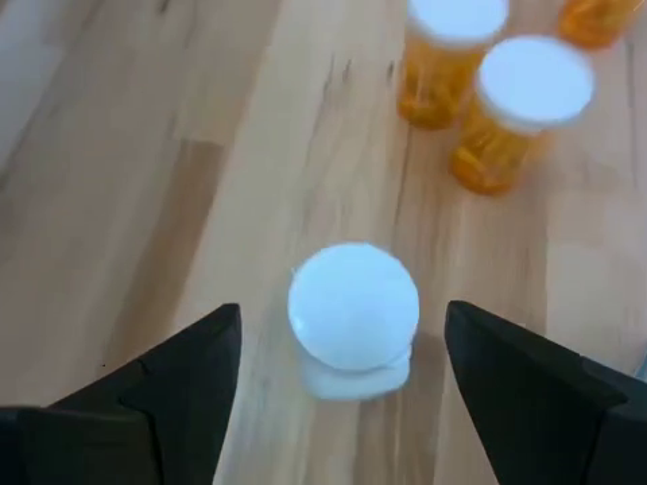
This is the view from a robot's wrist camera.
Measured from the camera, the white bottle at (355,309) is 12.7 cm away.
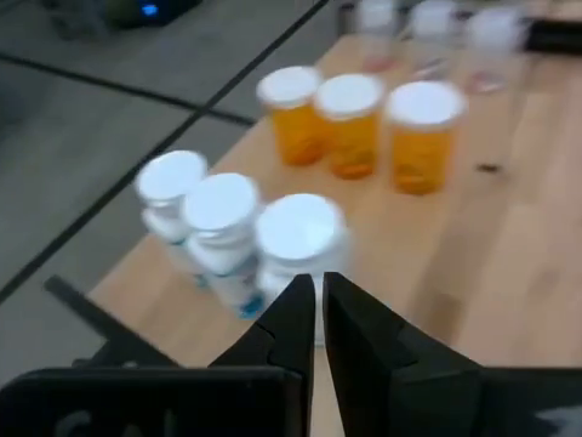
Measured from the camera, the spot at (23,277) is 152.2 cm away.
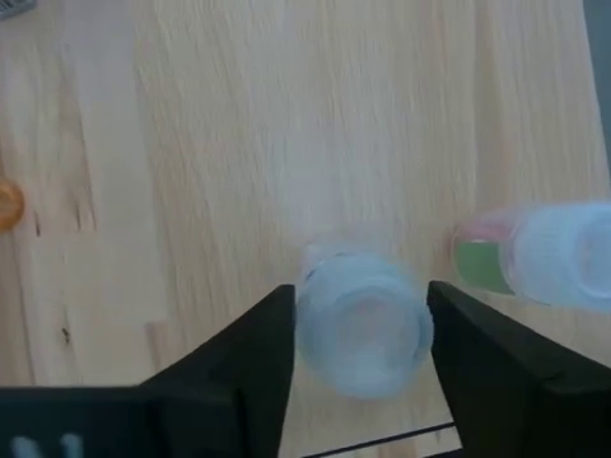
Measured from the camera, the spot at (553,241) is 11.2 cm away.
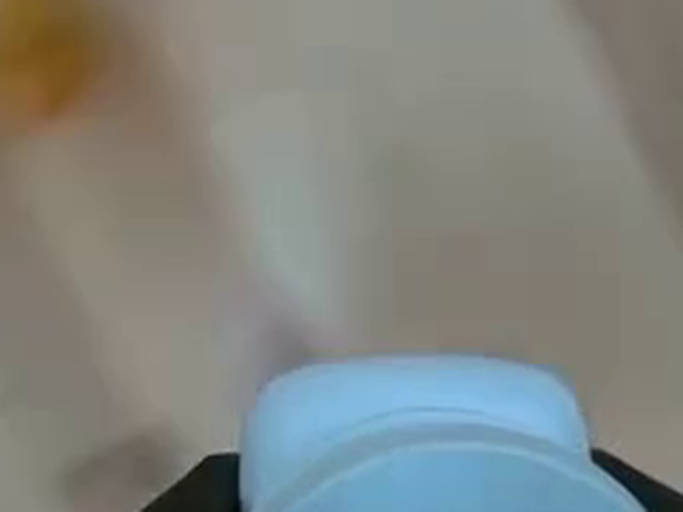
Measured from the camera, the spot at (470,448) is 7.1 cm away.
